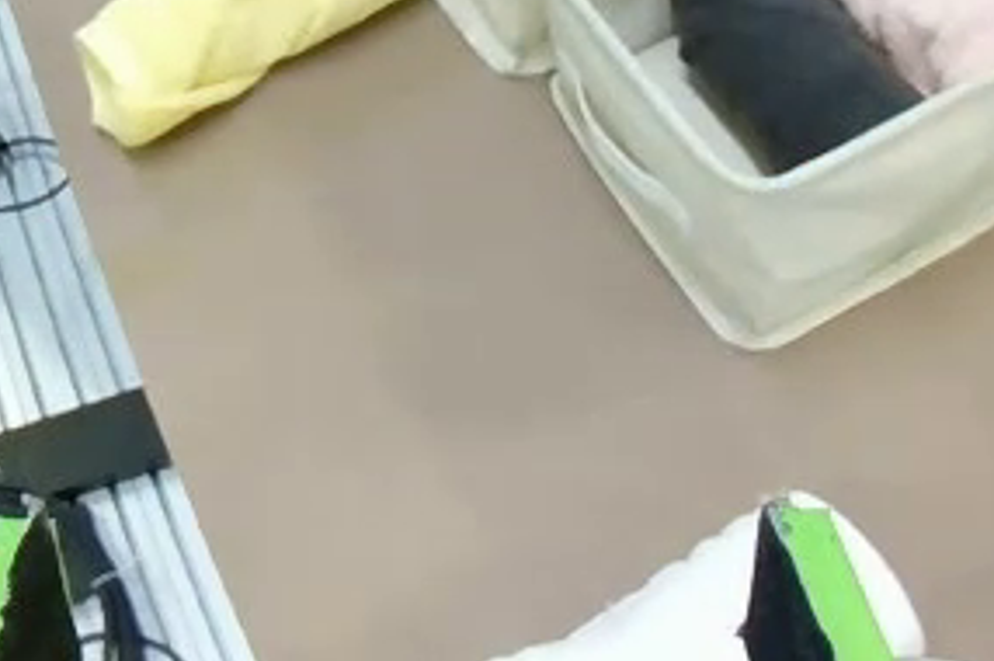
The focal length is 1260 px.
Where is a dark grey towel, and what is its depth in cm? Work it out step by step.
Location: (780, 53)
Opposite edges: (714, 104), (836, 0)
Span in pixels = sqrt((836 - 714)**2 + (104 - 0)**2) = 160 px
Real span ~ 9.0 cm
Distance = focal length * real span / span in pixels = 1260 * 9.0 / 160 = 70.9 cm
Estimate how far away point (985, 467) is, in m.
0.56
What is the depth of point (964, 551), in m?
0.54
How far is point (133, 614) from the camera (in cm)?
75.2
